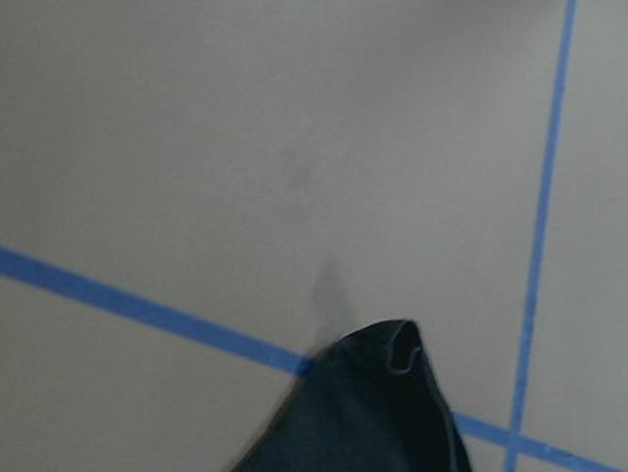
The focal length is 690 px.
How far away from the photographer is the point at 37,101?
0.867ft

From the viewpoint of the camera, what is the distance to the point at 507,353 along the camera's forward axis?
394 mm

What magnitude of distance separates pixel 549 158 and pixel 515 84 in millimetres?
53

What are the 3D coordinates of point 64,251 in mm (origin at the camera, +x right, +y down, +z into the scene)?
(-95, 6, 262)

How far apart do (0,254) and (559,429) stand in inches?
12.80

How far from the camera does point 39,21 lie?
269mm

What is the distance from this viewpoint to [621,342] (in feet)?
1.514

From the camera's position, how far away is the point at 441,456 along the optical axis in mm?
335

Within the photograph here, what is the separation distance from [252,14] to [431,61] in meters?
0.117

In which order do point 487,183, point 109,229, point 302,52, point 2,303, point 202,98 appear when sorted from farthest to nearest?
point 487,183 > point 302,52 > point 202,98 > point 109,229 > point 2,303

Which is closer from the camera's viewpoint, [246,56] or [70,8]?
[70,8]

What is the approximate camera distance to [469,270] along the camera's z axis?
0.386 metres

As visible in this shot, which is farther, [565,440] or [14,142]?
[565,440]

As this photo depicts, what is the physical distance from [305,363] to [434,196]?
0.125 m

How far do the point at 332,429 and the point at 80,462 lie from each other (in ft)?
0.360

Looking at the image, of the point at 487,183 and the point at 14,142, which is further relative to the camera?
the point at 487,183

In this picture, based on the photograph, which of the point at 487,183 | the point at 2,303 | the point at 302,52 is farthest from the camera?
the point at 487,183

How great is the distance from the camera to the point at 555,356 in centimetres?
41.8

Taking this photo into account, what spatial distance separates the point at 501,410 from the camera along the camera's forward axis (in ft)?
1.262

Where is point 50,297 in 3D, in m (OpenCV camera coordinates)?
(-0.098, 0.023, 0.257)

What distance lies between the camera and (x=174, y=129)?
11.63 inches

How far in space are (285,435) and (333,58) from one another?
0.187 m

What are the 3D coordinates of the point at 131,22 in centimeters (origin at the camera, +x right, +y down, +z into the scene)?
(-7.7, -9.0, 29.1)
